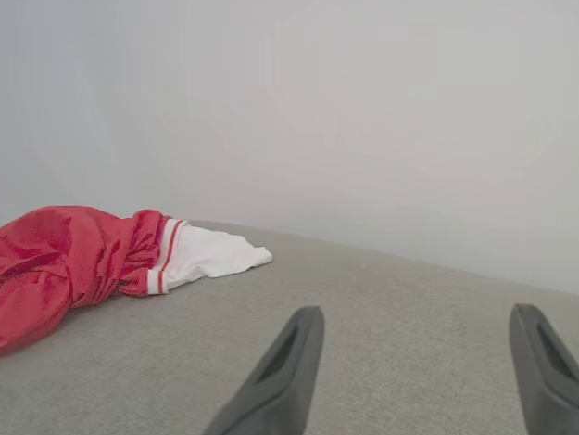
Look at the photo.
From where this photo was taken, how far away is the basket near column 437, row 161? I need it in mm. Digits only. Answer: Basket not visible.
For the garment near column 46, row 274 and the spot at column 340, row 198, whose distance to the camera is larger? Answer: spot at column 340, row 198
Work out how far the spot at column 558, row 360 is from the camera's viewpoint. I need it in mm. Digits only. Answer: 77
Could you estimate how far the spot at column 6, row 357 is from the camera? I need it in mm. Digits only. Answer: 461
